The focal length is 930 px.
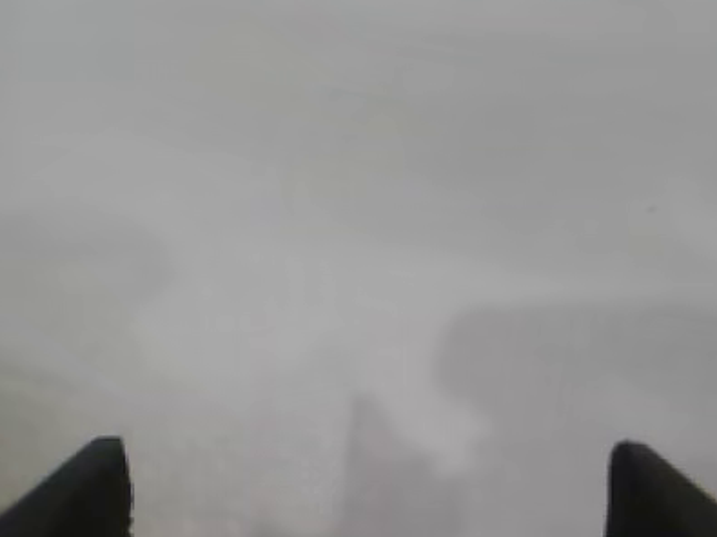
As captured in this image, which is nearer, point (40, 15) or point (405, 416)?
point (405, 416)

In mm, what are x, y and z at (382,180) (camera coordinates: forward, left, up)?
(288, -7, 27)

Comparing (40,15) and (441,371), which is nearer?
(441,371)

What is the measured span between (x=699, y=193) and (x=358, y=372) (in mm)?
110

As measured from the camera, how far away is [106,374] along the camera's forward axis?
30.1cm

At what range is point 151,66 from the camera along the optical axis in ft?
1.06

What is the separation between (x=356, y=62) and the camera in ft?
0.98

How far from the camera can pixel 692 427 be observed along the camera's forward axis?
248 mm

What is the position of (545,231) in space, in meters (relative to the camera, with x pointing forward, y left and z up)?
(0.271, -0.055, 0.011)

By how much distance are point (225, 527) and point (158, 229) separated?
0.321 feet

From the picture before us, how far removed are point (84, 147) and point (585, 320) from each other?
178 mm

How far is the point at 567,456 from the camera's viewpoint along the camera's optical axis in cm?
25.5

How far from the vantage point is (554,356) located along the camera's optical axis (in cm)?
26.2

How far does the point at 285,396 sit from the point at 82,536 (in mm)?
179

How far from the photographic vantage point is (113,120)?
32.1 cm

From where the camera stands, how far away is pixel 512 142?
27.9 centimetres

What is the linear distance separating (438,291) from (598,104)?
2.86 inches

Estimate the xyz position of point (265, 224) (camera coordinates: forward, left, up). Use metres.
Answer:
(0.296, 0.029, 0.014)

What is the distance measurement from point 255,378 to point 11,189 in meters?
0.12

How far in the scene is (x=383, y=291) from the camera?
281 millimetres
